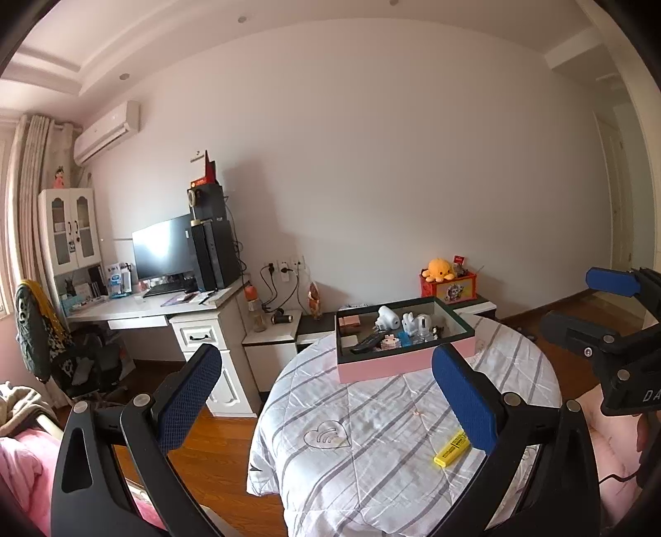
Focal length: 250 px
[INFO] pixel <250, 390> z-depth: 1259 mm
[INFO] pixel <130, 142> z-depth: 1416 mm
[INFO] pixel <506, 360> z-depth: 375 mm
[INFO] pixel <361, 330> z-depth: 625 mm
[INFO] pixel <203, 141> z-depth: 1428 mm
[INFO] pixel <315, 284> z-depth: 1589 mm
